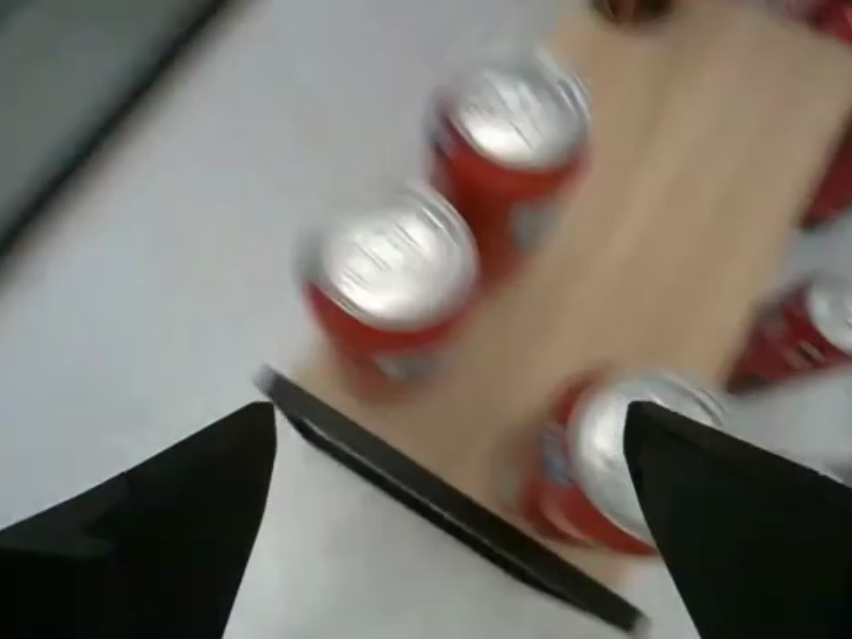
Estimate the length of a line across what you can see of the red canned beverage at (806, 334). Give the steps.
True size ≈ 5.6 cm
Edge pixels: (795, 286), (816, 372)
Size in the image = sqrt((816 - 795)^2 + (372 - 286)^2) = 89 px
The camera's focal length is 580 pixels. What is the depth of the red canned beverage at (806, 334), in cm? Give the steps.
Distance from the camera = focal length * true size / size in the image = 580 * 5.6 / 89 = 36.5 cm
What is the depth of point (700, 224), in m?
0.346
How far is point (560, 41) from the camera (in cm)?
38.3
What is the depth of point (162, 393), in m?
0.448
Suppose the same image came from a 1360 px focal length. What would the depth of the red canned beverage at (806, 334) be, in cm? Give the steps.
Distance from the camera = focal length * true size / size in the image = 1360 * 5.6 / 89 = 85.6 cm
